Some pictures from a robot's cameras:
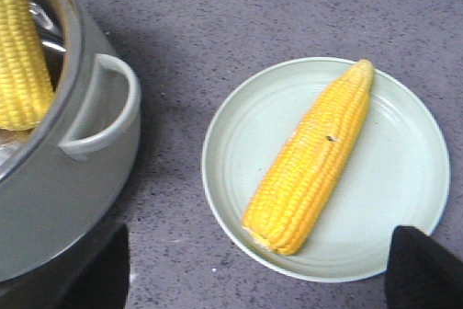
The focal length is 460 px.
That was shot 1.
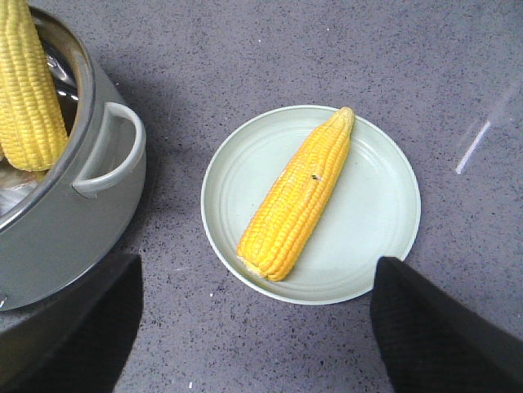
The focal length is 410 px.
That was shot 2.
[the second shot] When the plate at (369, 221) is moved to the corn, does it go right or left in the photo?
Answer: left
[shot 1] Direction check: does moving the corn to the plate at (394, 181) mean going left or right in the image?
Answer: right
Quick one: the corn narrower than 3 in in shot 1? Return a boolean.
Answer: true
